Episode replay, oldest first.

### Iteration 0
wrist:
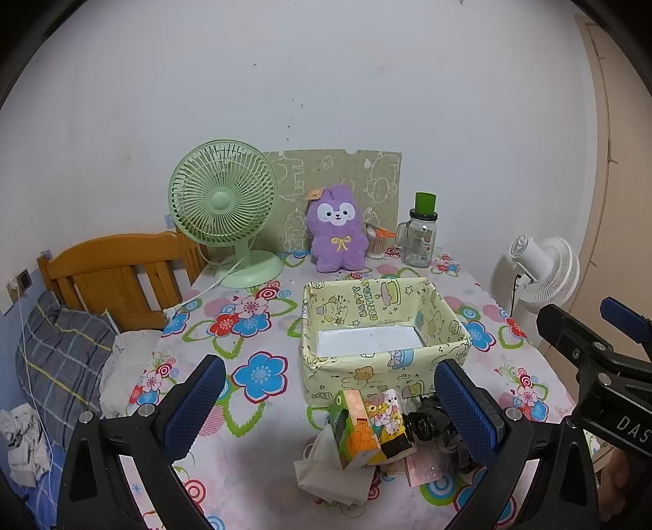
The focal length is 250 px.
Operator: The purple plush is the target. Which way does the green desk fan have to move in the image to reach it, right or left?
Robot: right

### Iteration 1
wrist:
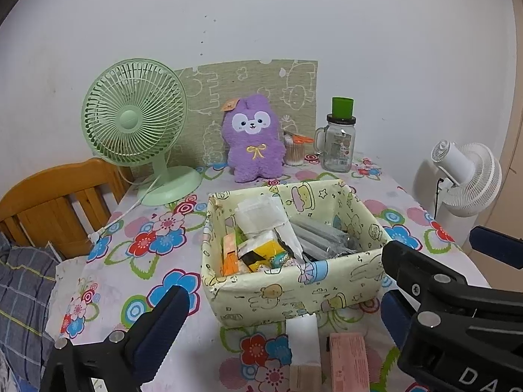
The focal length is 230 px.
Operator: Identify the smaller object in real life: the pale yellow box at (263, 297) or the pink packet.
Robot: the pink packet
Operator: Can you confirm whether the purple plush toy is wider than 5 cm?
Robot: yes
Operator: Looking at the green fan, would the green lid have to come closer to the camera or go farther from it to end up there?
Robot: closer
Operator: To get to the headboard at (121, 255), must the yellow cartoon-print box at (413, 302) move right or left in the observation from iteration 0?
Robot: left
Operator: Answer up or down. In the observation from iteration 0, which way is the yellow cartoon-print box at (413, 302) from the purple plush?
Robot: down
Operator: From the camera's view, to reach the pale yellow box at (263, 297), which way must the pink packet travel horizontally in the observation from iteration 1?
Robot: left
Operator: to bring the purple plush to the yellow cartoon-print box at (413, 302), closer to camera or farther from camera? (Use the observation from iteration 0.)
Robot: closer
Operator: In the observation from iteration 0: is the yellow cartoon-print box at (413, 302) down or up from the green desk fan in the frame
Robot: down
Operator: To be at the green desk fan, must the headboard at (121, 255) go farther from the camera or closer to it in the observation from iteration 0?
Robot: closer
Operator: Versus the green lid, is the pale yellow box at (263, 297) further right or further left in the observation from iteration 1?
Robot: left
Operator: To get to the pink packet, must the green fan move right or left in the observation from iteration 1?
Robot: right
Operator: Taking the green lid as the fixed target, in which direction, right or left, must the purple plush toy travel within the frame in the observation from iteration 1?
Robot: right
